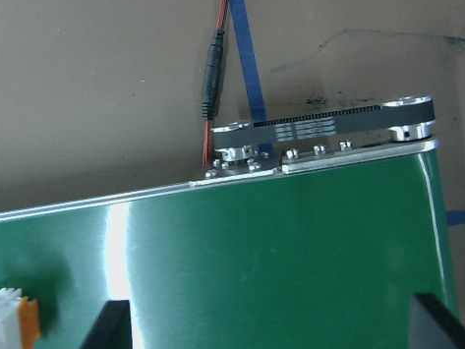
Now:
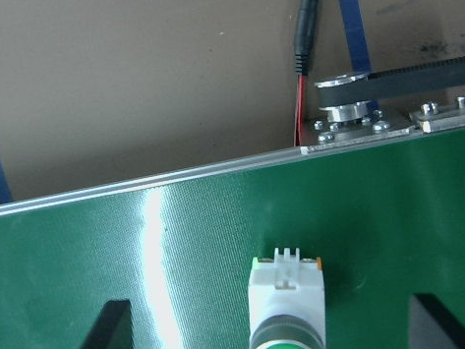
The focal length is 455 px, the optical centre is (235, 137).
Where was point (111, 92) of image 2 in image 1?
[47, 127]
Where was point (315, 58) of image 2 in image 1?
[220, 106]
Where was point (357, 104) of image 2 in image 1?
[244, 147]
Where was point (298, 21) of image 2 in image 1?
[205, 74]
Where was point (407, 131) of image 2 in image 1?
[272, 171]
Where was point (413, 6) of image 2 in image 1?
[300, 66]
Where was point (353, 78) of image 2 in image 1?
[240, 125]
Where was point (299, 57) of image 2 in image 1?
[205, 105]
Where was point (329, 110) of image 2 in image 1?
[222, 151]
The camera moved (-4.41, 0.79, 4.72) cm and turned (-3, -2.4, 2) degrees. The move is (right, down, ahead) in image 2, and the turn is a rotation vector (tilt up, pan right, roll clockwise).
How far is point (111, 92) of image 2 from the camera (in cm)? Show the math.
Same point in image 1: (47, 127)
Lens distortion: small
With the camera's turn undone = (47, 127) rotated by (3, 2.4, -2) degrees = (68, 110)
Shift in x = 68 - 111 = -43 px
Pixels from centre = 68 - 235 = -167 px
Depth = (focal length * move right - pixels from centre * move ahead) / shift = (455 * (-4.41) - (-167) * 4.72) / (-43) = (-2006.55 - (-788.24)) / (-43) = -1218.31 / (-43) = 28.3 cm
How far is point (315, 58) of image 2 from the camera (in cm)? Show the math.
Same point in image 1: (220, 106)
Lens distortion: small
With the camera's turn undone = (220, 106) rotated by (3, 2.4, -2) degrees = (238, 82)
Shift in x = 238 - 315 = -77 px
Pixels from centre = 238 - 235 = 3 px
Depth = (focal length * move right - pixels from centre * move ahead) / shift = (455 * (-4.41) - 3 * 4.72) / (-77) = (-2006.55 - 14.16) / (-77) = -2020.71 / (-77) = 26.2 cm
